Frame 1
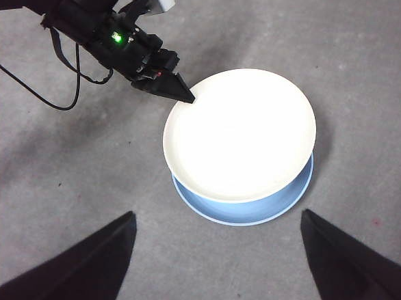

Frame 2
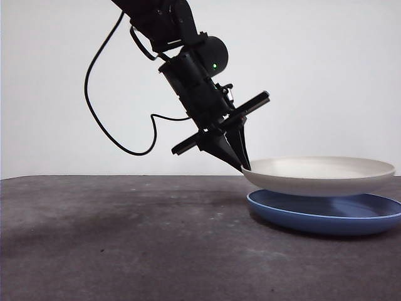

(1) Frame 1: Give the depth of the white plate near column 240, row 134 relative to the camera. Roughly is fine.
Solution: Approx. 17 inches.
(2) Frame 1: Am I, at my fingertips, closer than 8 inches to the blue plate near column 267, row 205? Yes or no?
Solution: No.
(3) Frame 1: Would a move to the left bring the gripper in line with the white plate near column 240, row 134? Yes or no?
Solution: No.
